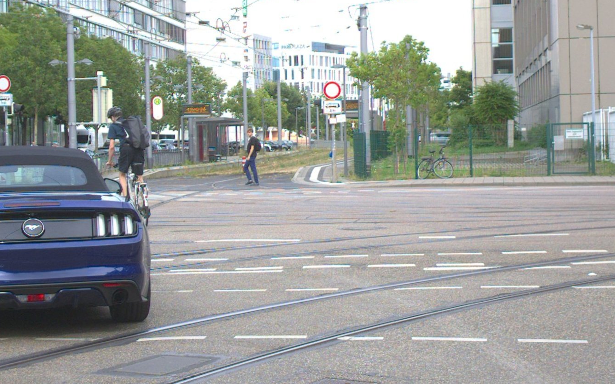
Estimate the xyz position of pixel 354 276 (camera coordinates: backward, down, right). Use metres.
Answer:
(-15.41, 0.82, 0.45)

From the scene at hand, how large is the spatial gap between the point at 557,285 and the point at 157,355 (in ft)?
17.0

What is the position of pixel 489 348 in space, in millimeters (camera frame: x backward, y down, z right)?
(-10591, 1033, 1208)

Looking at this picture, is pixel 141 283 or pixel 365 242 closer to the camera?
pixel 141 283

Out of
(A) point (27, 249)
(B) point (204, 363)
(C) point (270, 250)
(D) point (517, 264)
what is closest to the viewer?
(B) point (204, 363)

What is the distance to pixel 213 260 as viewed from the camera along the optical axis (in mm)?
17847

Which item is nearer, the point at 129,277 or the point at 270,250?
the point at 129,277

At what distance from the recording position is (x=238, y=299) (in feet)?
44.5

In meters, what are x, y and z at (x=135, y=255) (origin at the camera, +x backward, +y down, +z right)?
(-10.94, 0.44, -1.20)

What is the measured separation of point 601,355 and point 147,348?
298 centimetres

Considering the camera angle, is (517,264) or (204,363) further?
(517,264)

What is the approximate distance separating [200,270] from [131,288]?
18.1 ft

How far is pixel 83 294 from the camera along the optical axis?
10789mm

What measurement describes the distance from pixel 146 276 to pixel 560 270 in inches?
238

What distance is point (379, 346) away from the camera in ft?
35.0

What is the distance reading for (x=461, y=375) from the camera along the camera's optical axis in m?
9.47

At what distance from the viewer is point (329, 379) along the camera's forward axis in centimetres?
955

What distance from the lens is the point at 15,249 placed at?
10.6 metres

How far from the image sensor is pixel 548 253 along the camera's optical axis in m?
17.7

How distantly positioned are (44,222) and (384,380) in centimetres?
280

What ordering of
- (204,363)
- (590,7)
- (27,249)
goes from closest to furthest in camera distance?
(204,363), (27,249), (590,7)

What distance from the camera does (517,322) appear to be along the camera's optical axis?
11849mm

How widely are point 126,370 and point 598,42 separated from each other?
191 ft
